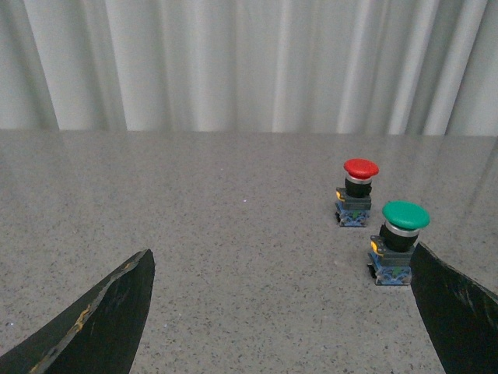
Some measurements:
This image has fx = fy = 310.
how wide the red-capped button at 360,167 is (inches)?
Answer: The red-capped button at 360,167: about 1.4 in.
Compare the depth of the green button at 405,214 and the red-capped button at 360,167. Which is farther?
Answer: The red-capped button is the farther one.
